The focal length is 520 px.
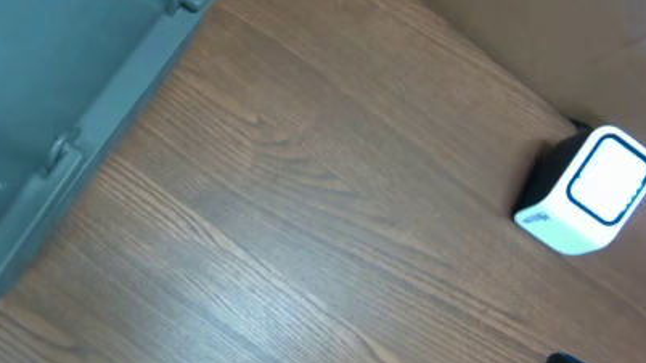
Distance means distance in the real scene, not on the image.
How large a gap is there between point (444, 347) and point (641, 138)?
353mm

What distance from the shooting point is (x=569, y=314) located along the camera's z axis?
25.19 inches

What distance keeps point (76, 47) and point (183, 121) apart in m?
0.126

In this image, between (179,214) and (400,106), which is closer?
(179,214)

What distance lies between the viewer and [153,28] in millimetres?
254

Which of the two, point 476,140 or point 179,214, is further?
point 476,140

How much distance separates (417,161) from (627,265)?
30.3cm

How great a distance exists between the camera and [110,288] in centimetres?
46.1

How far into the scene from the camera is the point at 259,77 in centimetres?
56.4

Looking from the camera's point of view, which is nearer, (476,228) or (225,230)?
(225,230)

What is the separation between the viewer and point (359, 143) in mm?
590

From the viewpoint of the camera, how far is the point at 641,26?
0.568 meters

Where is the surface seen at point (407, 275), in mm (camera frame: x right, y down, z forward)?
(88, 101, 575)

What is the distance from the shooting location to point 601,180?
1.962ft

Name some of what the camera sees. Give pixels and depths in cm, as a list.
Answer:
- scanner (587, 190): 59.6 cm

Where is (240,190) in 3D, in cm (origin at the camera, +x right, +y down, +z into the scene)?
(-8.6, 0.9, 52.8)

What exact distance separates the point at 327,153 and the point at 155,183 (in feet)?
0.613

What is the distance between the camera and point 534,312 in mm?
623
